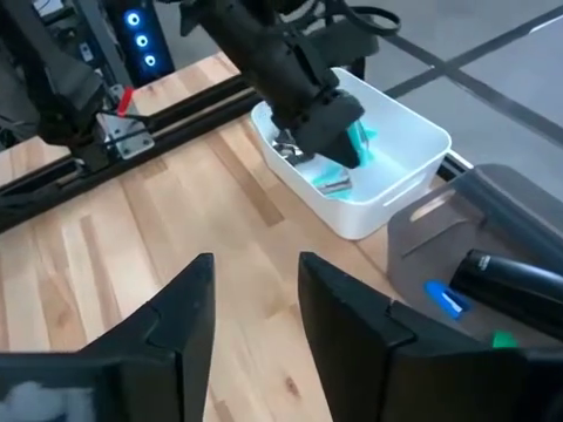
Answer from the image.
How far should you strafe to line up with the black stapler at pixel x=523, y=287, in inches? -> 9.5 to the right
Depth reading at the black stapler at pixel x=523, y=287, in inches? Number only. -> 12.7
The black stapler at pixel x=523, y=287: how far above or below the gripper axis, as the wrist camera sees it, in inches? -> 4.7 down
